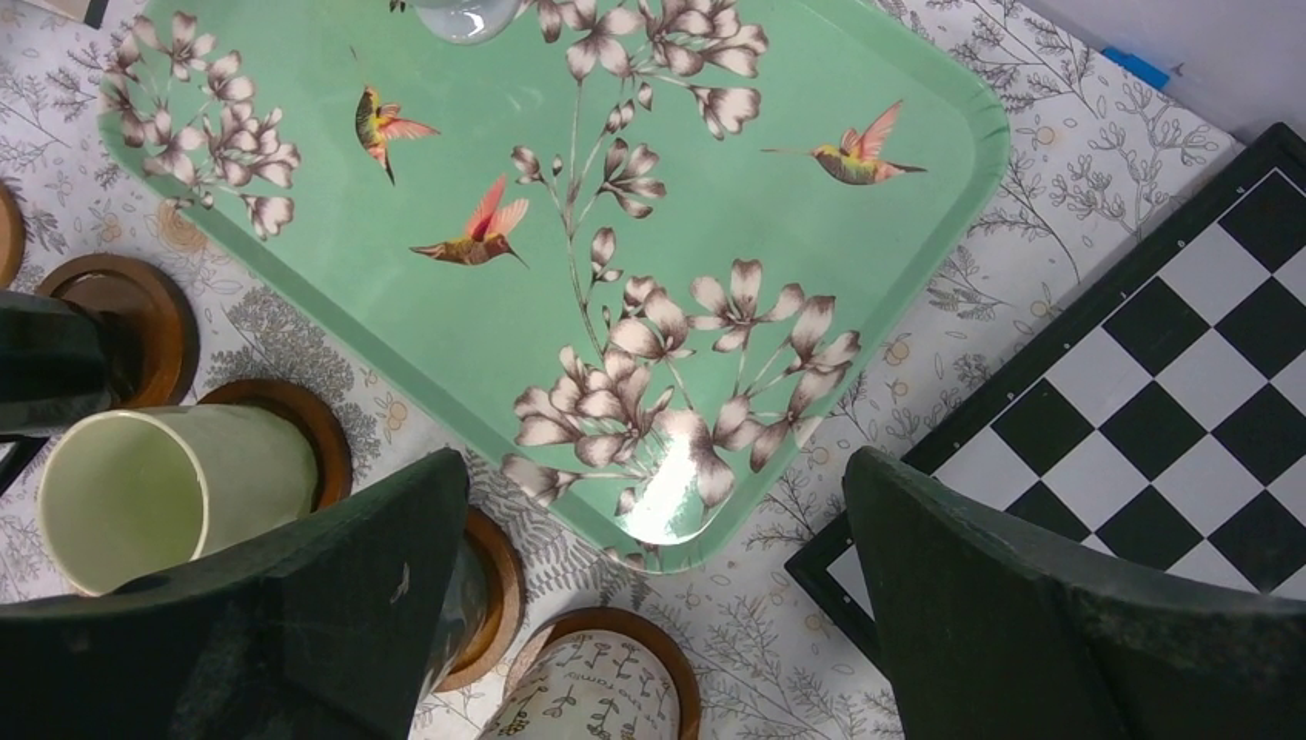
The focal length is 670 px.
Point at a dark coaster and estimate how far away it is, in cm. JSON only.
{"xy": [107, 284], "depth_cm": 39.6}
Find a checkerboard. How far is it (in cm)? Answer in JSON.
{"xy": [1131, 438], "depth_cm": 31.8}
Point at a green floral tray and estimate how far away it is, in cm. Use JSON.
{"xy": [618, 281], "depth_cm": 36.5}
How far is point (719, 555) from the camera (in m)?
0.36
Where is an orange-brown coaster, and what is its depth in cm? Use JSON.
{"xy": [492, 546], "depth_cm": 37.0}
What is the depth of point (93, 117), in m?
0.41
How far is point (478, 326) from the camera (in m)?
0.38
